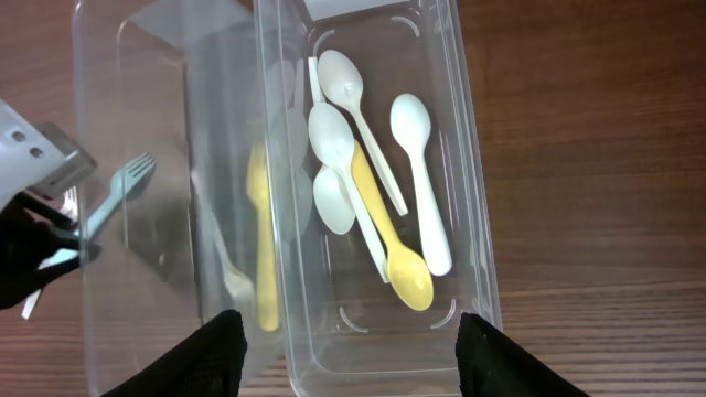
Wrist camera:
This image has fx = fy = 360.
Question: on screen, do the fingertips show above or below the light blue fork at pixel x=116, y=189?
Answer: Below

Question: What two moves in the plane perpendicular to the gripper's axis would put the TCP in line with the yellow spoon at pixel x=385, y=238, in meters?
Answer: Right: 0.029 m; down: 0.087 m

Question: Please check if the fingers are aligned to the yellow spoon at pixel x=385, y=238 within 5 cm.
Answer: No

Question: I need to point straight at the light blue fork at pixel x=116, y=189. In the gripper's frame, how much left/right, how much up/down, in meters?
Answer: Left: 0.242 m; down: 0.073 m

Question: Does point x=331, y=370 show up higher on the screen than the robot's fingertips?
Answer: No

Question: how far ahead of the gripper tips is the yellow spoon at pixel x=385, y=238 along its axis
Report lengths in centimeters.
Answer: Approximately 19.0 cm

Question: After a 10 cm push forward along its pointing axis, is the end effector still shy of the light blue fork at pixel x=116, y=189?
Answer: Yes

